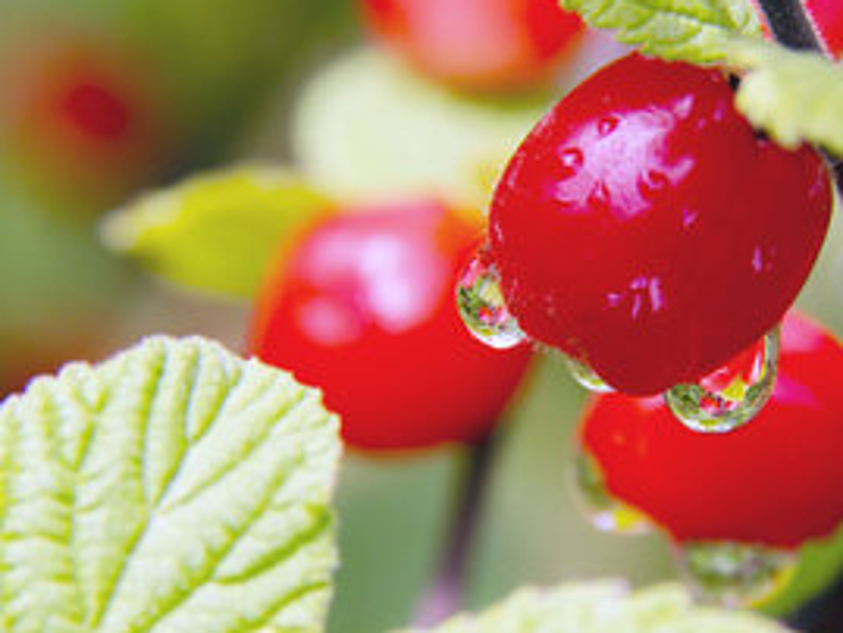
Tell me how wide the ripe red cherry at (653, 227) is. [cm] Number only.
1.1

